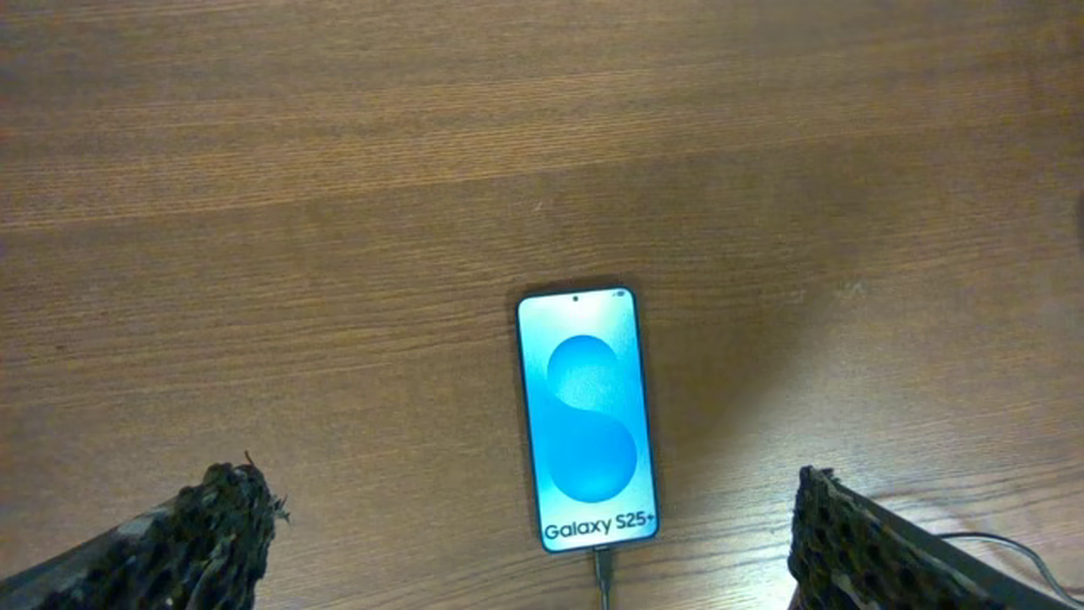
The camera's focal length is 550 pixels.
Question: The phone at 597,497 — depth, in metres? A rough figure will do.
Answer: 0.34 metres.

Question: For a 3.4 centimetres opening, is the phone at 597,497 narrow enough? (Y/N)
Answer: N.

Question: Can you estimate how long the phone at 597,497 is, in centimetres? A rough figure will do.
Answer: 16 centimetres.

